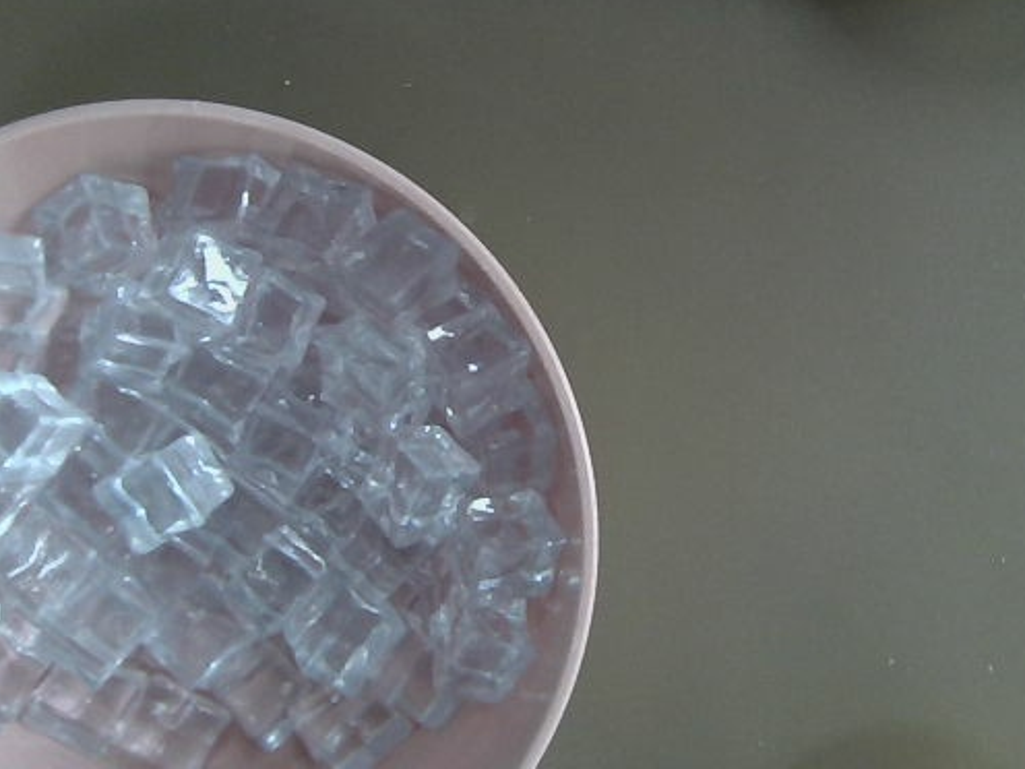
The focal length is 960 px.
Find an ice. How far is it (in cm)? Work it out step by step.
Pixel: (94, 226)
Endpoints: (75, 179), (120, 284)
Apparent span = √((120 - 75)² + (284 - 179)²) = 114 px
Real span ≈ 2.9 cm
Depth = focal length × real span / apparent span = 960 × 2.9 / 114 = 24.4 cm
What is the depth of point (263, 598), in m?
0.268
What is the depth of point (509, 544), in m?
0.250
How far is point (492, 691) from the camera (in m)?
0.242
